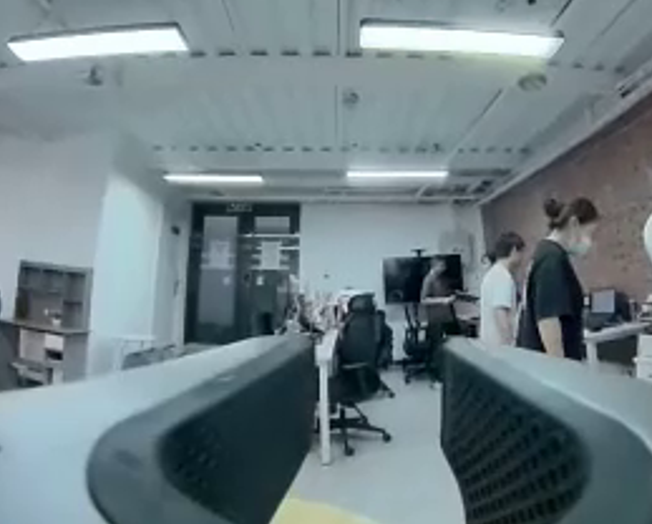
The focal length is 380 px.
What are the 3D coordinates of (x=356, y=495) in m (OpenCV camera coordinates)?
(0.155, 1.461, 2.333)

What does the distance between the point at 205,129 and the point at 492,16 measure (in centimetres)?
328.7

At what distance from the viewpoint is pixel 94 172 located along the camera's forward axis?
12.897 feet

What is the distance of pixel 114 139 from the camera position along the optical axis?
3.972 m

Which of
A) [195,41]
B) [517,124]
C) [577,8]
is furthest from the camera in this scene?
[517,124]

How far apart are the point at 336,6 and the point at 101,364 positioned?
4.194 m

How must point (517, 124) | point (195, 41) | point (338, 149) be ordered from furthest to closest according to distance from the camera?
point (338, 149)
point (517, 124)
point (195, 41)

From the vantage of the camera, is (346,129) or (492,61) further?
(346,129)

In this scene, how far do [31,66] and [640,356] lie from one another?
5325 mm

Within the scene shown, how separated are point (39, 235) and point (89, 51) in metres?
2.767

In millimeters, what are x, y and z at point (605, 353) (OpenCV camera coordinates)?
(2651, 1050, 3237)

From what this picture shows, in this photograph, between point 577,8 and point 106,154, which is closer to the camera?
point 577,8

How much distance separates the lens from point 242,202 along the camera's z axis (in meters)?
5.507

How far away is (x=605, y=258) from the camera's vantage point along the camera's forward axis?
124.66 inches

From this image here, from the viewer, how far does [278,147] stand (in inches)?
181.45

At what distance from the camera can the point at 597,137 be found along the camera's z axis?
302.0 centimetres

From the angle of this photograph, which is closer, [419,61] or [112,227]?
[419,61]

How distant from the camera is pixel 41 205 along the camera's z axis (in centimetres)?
385.2

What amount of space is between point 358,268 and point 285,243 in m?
1.099

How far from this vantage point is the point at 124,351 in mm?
4476

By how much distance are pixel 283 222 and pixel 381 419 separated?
2.994 m

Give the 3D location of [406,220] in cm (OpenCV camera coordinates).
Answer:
(114.6, -56.9, 535.2)

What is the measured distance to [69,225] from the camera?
3867 mm
